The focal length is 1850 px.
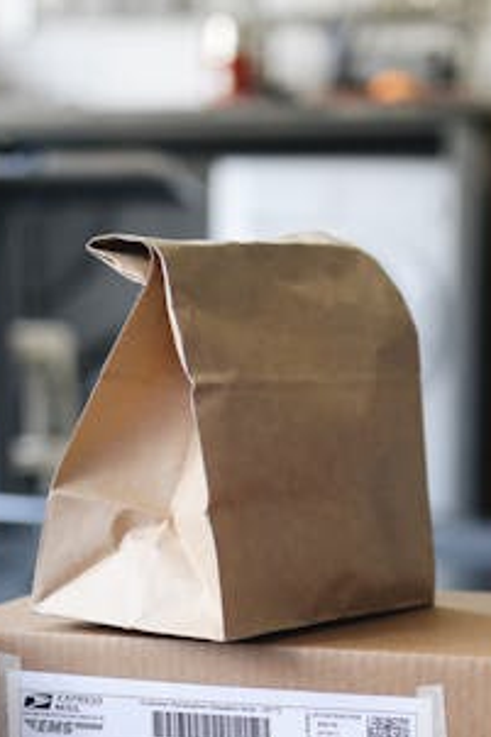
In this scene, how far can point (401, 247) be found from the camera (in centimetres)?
521

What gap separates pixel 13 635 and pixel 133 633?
0.08 m

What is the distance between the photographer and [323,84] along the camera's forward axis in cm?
589

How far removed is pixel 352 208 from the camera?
5.21m

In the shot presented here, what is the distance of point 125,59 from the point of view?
616 centimetres

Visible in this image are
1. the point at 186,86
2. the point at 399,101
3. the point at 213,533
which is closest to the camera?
the point at 213,533

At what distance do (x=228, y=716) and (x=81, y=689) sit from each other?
10 cm

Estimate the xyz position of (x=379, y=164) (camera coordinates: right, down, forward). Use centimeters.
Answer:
(37, -56, 522)

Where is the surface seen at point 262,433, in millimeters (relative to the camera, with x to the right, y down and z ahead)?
(11, 41, 1165)

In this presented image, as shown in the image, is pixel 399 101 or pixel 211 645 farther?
pixel 399 101

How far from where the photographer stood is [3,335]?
4.44 meters

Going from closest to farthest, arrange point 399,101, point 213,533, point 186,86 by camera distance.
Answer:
point 213,533 < point 399,101 < point 186,86

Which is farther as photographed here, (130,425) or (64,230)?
(64,230)

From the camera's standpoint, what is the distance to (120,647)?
116 cm

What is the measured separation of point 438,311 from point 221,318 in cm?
406

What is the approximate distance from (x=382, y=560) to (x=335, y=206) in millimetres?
3982

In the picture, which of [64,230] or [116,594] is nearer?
[116,594]

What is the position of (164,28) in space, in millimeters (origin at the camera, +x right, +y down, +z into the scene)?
(-260, -1089, 6130)

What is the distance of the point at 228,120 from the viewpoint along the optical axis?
5.27m

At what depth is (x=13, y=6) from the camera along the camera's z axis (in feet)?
20.2

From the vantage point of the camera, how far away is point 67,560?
120cm

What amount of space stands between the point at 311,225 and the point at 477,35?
1.22 metres

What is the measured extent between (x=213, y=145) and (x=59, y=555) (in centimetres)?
428
